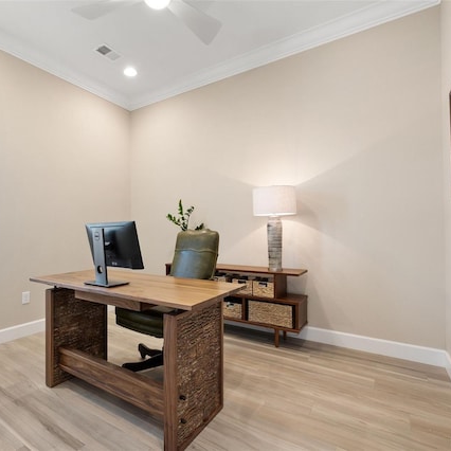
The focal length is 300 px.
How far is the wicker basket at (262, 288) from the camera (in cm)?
288.1
